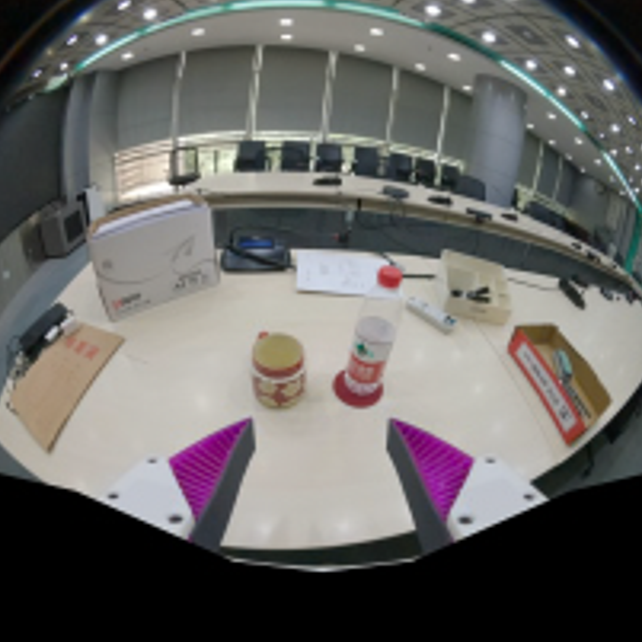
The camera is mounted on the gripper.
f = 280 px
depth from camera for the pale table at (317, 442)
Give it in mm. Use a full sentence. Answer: The camera sees the pale table at (317, 442) at a depth of 397 mm.
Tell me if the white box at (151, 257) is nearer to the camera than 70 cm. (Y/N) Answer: Y
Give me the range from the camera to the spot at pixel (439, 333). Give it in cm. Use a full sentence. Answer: Seen from the camera, the spot at pixel (439, 333) lies at a depth of 63.2 cm.
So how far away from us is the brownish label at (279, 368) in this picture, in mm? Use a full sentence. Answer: The brownish label at (279, 368) has a depth from the camera of 386 mm.
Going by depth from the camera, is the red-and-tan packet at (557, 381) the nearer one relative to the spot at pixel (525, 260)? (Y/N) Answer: Y
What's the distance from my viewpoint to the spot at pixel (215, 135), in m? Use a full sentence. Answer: From the lens, the spot at pixel (215, 135) is about 3.760 m away.
